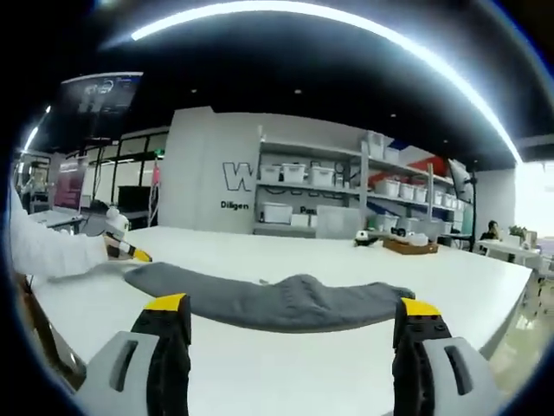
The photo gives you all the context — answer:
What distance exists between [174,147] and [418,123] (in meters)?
4.389

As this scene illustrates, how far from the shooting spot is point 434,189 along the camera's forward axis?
3.155 m

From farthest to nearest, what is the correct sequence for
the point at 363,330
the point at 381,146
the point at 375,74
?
1. the point at 381,146
2. the point at 375,74
3. the point at 363,330

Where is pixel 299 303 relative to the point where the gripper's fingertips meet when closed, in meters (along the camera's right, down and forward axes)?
(0.015, 0.133, 0.232)

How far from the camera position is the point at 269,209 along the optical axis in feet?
8.316

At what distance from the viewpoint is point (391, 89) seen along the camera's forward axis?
5.883 ft

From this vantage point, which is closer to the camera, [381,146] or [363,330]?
[363,330]

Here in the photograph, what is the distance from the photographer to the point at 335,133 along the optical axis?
3.018 meters

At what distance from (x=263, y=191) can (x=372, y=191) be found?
1.866 m

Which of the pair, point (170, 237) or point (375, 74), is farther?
point (375, 74)

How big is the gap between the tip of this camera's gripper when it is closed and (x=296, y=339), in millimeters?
195

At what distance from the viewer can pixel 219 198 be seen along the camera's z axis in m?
2.815

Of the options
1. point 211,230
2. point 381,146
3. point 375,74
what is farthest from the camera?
point 211,230

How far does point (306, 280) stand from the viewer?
42.2 centimetres

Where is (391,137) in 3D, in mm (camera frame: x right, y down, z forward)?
(2229, -1666, 3182)

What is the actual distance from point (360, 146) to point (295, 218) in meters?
1.660

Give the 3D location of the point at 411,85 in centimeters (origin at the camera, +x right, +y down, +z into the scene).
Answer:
(169.1, -176.8, 156.4)

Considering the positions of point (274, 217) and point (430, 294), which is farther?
point (274, 217)

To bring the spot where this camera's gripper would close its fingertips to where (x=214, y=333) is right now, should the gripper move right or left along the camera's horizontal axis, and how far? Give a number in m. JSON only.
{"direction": "left", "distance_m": 0.131}

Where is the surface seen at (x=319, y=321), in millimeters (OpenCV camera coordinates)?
(61, 196, 294)

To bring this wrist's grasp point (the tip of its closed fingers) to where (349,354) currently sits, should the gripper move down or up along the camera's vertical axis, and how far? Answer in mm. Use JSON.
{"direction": "down", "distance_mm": 157}

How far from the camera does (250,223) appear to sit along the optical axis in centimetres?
290.4

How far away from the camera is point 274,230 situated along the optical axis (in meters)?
2.914

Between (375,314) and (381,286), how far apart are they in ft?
0.520

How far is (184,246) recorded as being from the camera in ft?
2.409

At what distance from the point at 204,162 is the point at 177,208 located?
0.887 metres

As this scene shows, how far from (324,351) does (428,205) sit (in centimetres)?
351.9
